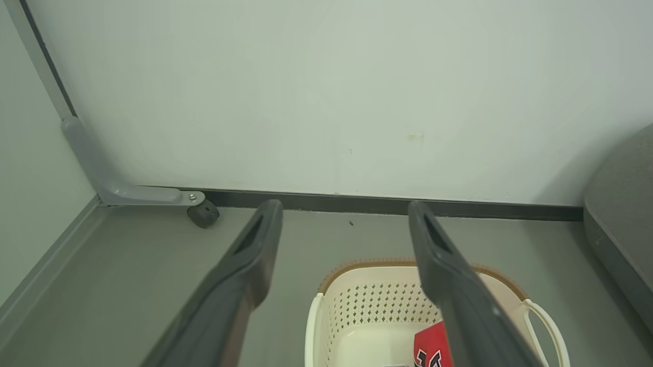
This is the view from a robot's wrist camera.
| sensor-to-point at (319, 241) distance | 0.655 meters |
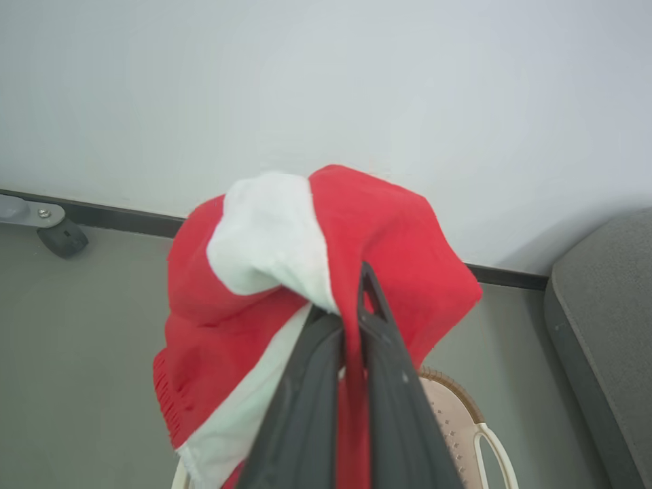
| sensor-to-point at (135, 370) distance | 0.423 meters |
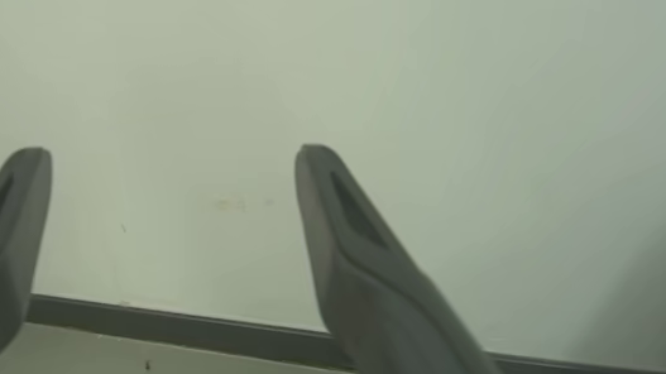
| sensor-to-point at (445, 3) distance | 0.456 meters |
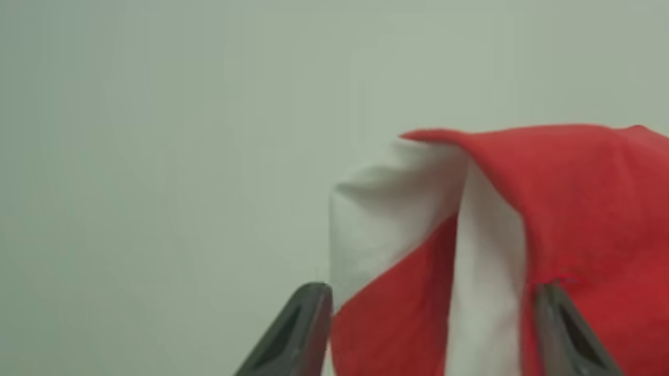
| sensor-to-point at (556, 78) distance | 0.460 meters |
